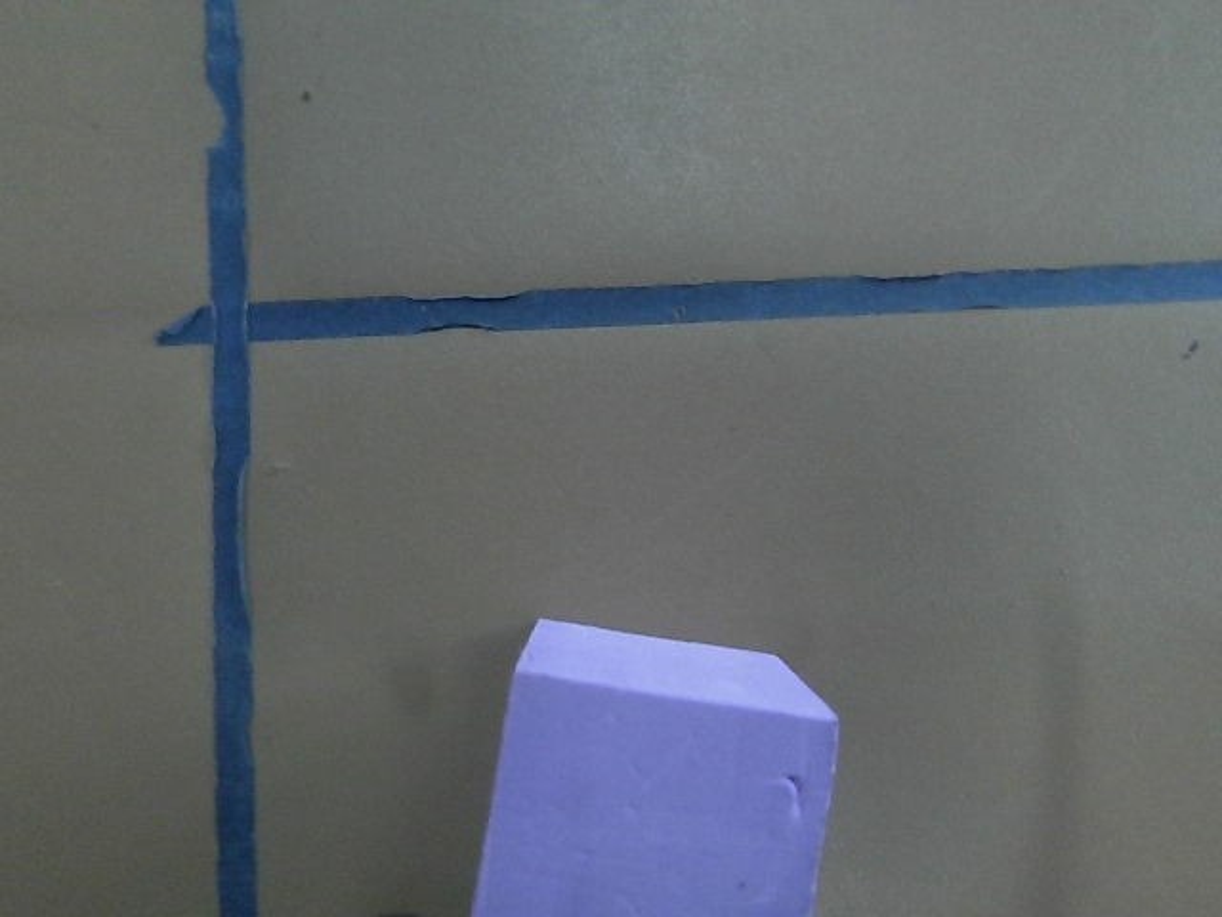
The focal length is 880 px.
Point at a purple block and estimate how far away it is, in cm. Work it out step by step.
Location: (657, 793)
Edges: (497, 766), (827, 817)
Size in pixels = √((827 − 497)² + (817 − 766)²) = 334 px
Actual size ≈ 6.0 cm
Distance = focal length × actual size ÷ size in pixels = 880 × 6.0 ÷ 334 = 15.8 cm
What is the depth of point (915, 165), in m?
0.225
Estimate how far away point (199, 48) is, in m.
0.227
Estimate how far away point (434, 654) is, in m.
0.220
